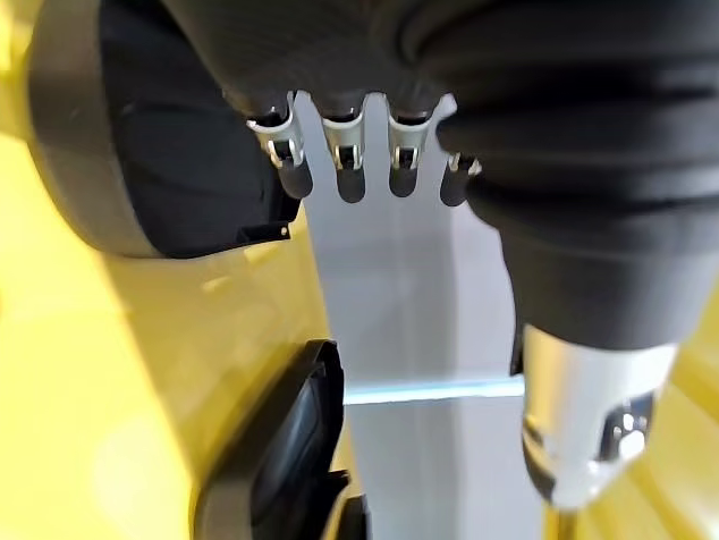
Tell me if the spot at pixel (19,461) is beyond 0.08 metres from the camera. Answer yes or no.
Yes.
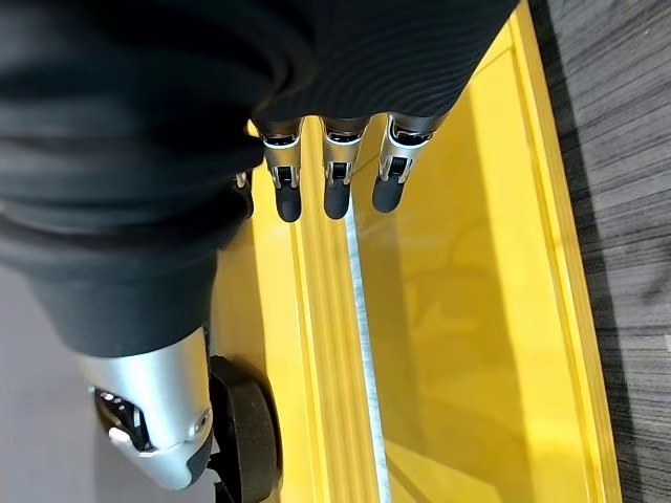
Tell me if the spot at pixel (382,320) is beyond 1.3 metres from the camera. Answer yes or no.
No.
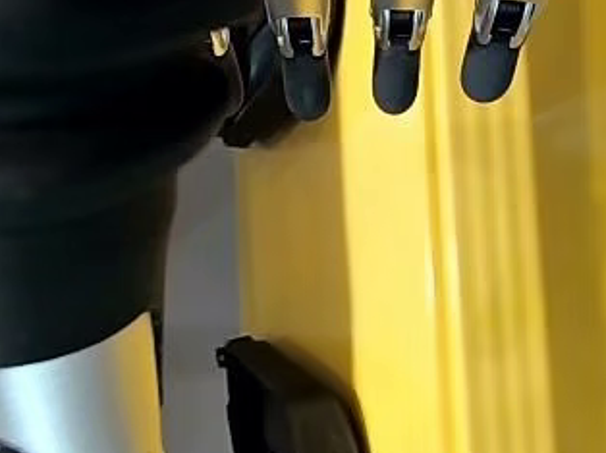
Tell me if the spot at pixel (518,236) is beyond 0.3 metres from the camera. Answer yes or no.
No.
